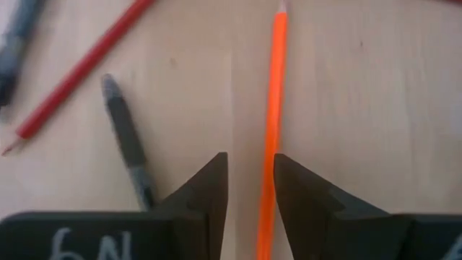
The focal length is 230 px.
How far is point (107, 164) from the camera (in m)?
0.135
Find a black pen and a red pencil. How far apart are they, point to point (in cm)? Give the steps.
Black pen: at (129, 141), depth ≈ 12.8 cm
Red pencil: at (79, 76), depth ≈ 13.8 cm
Offset in the image plane ≈ 5.1 cm
Depth offset = 13.8 - 12.8 = 1.0 cm
Distance = sqrt(offset in the image plane^2 + depth offset^2) = sqrt(5.1^2 + 1.0^2) = 5.2 cm
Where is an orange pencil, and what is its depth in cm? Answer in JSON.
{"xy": [272, 101], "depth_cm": 12.8}
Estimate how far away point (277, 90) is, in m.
0.128
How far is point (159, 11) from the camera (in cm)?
14.1
